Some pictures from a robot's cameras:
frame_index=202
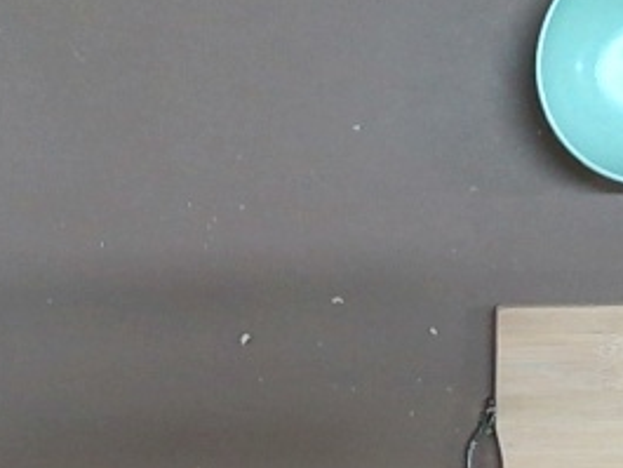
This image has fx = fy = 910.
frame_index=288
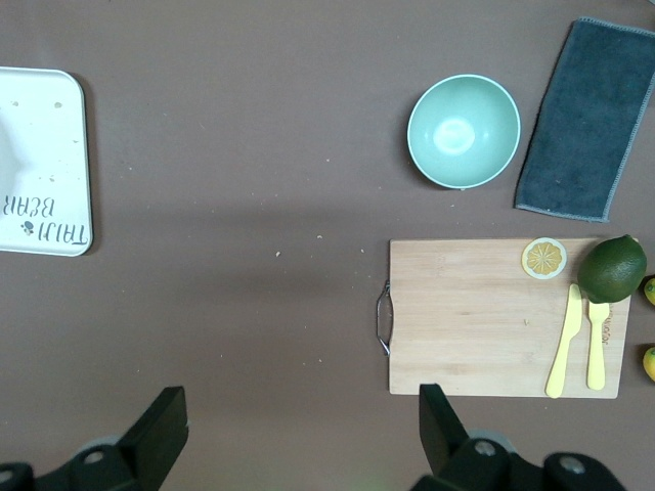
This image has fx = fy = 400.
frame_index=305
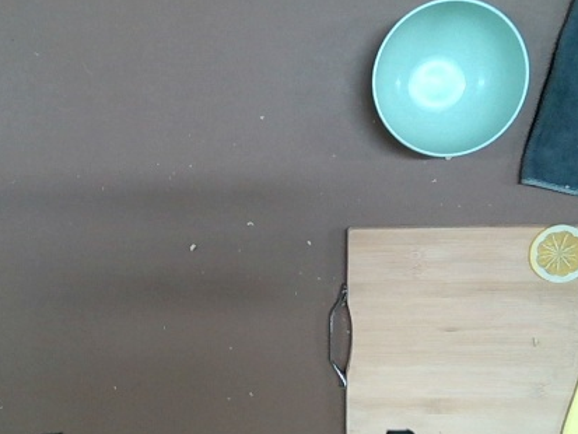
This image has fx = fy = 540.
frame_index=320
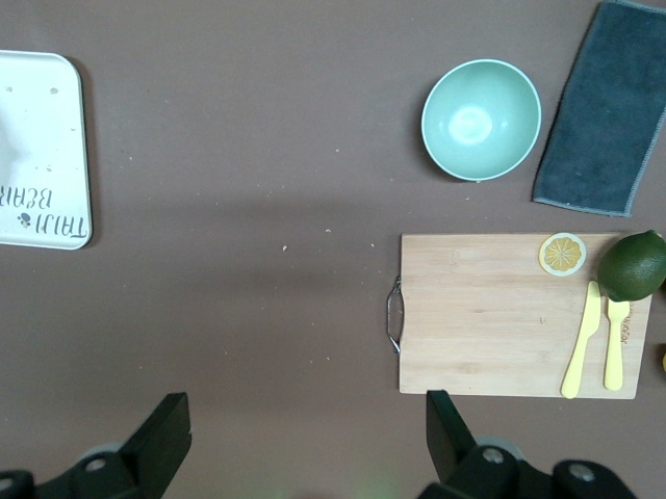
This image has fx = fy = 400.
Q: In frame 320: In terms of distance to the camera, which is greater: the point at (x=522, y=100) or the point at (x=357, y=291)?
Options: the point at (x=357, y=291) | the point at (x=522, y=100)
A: the point at (x=357, y=291)
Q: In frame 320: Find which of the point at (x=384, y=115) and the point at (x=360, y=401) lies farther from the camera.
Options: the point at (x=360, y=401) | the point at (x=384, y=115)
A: the point at (x=360, y=401)
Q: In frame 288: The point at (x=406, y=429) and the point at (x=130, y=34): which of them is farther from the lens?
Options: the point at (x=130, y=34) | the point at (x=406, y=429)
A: the point at (x=406, y=429)
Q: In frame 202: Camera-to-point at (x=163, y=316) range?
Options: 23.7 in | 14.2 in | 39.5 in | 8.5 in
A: 23.7 in
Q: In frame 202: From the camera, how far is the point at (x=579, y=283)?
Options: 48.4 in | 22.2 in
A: 22.2 in
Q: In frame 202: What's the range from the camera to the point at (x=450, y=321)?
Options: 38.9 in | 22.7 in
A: 22.7 in
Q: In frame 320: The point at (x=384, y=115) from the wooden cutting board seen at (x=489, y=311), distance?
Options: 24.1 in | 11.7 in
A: 11.7 in
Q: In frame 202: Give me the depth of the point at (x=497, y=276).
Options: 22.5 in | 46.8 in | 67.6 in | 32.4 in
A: 22.5 in
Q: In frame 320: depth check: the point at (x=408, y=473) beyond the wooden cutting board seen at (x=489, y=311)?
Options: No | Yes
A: Yes
